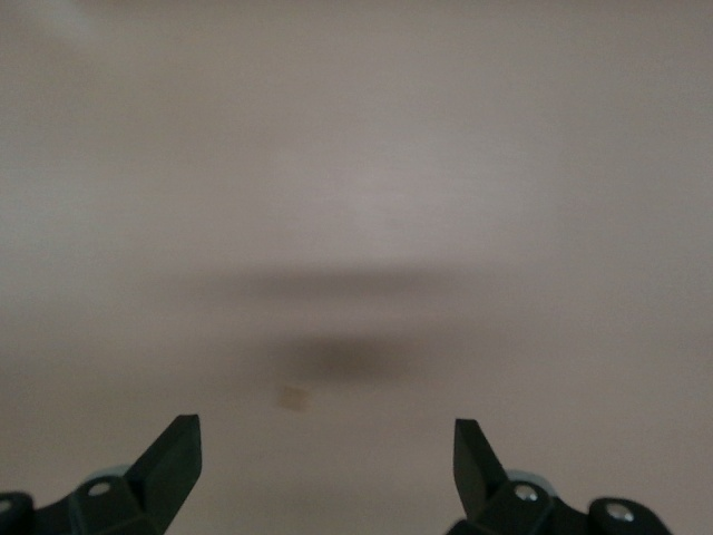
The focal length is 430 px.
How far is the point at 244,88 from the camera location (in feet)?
1.430

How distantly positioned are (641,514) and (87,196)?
521mm

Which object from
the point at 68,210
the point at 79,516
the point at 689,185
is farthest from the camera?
the point at 68,210

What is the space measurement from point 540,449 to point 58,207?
1.875 ft

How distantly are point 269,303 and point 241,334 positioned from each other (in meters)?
0.045

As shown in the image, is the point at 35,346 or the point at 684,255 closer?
the point at 684,255

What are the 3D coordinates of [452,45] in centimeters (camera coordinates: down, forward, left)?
(-22.1, 42.1, -9.2)

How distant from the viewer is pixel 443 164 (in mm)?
430

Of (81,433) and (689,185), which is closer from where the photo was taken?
(689,185)

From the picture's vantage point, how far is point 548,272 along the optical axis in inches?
17.02

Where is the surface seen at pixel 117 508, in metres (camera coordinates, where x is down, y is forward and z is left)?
(0.055, 0.097, 0.055)

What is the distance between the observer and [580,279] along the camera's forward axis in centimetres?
43.1

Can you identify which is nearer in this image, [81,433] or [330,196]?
[330,196]

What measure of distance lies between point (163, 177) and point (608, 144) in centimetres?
45.2

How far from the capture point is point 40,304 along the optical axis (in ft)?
1.537

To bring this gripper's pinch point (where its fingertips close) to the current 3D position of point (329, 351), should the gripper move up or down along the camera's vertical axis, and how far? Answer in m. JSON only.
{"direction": "down", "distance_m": 0.026}

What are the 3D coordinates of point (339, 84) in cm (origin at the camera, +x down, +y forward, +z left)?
(-18.5, 43.0, 2.0)

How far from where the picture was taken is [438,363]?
1.461 ft

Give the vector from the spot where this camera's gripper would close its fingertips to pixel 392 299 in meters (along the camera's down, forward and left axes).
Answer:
(-0.029, 0.279, -0.045)

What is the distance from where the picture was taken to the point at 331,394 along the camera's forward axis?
45.4cm

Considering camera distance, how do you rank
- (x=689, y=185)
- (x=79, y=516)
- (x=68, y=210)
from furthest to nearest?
1. (x=68, y=210)
2. (x=689, y=185)
3. (x=79, y=516)

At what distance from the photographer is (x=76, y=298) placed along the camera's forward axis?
18.31 inches

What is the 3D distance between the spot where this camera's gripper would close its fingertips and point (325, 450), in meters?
0.325

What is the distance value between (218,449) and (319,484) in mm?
115

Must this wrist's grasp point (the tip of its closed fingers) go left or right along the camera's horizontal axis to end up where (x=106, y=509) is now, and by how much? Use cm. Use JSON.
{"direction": "left", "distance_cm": 4.7}

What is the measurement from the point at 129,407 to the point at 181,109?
323mm

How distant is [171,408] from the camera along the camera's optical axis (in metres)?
0.464
